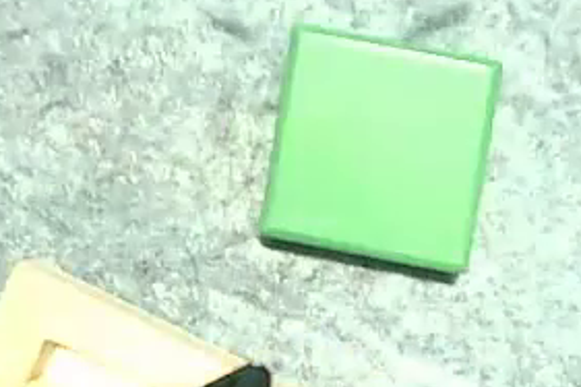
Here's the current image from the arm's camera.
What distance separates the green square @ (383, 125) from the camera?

15.2 cm or so.

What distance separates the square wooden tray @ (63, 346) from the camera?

15.8 cm or so.

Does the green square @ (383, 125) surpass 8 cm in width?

No.

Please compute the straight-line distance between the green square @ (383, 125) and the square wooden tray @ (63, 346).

About 6.6 cm apart.

